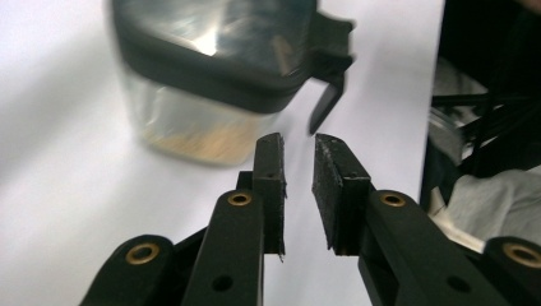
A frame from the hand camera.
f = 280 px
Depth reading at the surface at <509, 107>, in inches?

44.1

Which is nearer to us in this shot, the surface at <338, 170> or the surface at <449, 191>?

surface at <338, 170>

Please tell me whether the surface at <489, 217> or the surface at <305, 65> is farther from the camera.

surface at <489, 217>

